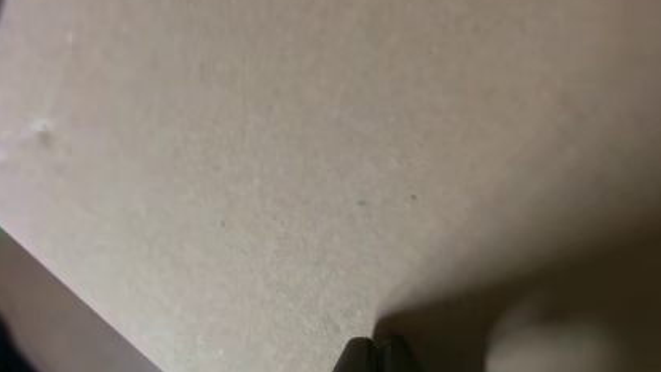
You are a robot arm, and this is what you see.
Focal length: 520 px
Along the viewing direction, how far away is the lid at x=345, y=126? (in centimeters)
About 8.4 centimeters.

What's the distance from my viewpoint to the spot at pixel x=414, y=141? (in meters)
The depth is 0.080 meters.

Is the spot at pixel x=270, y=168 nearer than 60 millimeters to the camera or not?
No.

